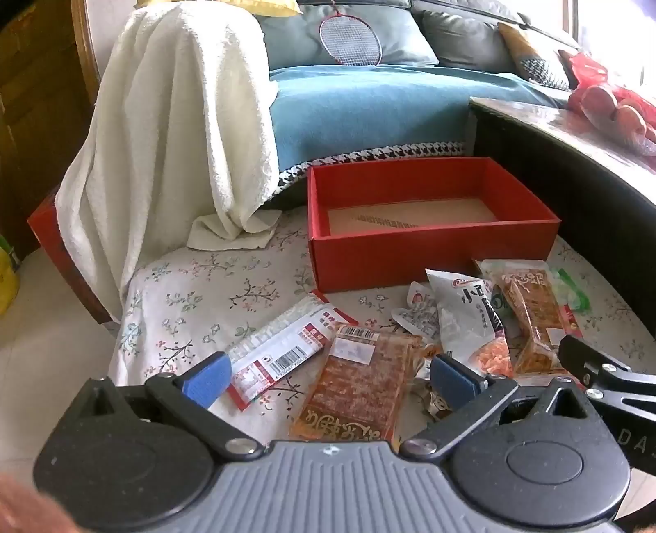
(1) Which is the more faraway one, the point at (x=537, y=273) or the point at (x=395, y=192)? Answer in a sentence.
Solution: Comparing the point at (x=395, y=192) and the point at (x=537, y=273), the more distant object is the point at (x=395, y=192).
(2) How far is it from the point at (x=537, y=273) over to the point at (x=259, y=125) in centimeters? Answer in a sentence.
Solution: Between the point at (x=537, y=273) and the point at (x=259, y=125), the distance is 35.2 cm.
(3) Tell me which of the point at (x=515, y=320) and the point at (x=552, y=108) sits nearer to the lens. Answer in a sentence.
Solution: The nearer to the camera, of the point at (x=515, y=320) and the point at (x=552, y=108), is the point at (x=515, y=320).
